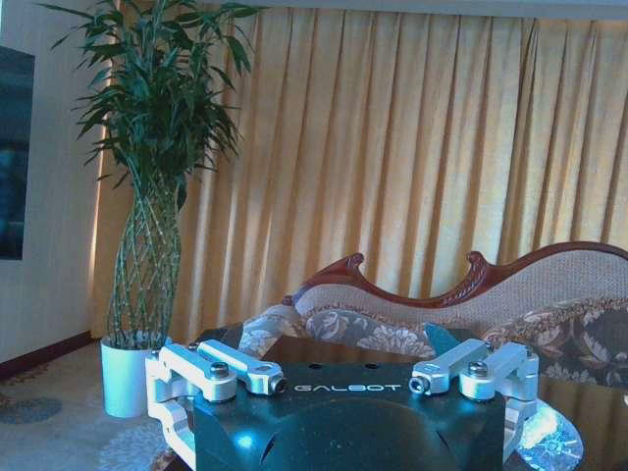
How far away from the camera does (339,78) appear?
2.402 meters

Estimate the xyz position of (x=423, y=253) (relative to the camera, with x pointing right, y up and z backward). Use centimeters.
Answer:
(66.2, -8.1, -236.5)

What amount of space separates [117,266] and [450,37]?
2.265m

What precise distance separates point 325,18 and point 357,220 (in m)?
1.282

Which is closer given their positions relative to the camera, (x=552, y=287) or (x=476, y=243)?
(x=552, y=287)

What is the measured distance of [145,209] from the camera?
185.1 centimetres

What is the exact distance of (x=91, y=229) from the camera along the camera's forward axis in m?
2.581

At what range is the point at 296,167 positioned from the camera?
8.055 feet

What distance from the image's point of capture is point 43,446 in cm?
158.1

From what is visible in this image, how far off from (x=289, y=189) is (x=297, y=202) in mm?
96

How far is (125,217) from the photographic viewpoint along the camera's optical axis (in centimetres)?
254.4

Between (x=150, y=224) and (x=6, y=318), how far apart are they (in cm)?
99.0

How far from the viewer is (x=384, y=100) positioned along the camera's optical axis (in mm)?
2370

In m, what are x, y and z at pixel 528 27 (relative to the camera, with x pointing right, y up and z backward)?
(1.257, 1.254, -2.254)

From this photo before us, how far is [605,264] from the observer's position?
5.623ft

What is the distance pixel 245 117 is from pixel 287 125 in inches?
10.89

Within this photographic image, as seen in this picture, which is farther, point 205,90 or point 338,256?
point 338,256

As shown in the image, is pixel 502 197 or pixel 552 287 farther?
pixel 502 197

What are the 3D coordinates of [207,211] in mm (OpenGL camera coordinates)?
(-707, 190, -2529)

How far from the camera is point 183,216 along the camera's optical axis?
100.21 inches

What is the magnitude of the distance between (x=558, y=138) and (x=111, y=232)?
9.500 ft
